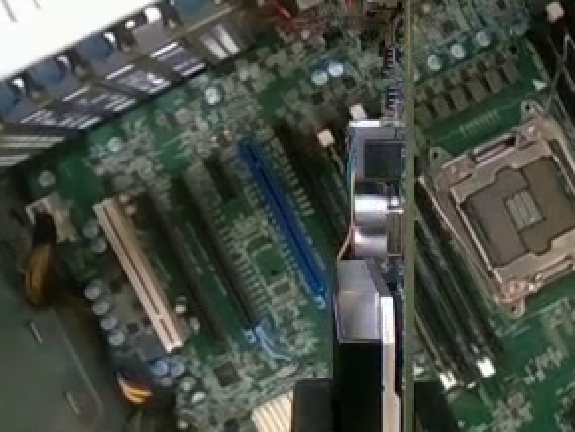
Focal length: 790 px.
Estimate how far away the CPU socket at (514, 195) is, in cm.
41.9
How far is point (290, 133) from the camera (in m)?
0.413
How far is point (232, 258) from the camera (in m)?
0.417
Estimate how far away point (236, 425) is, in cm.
41.8
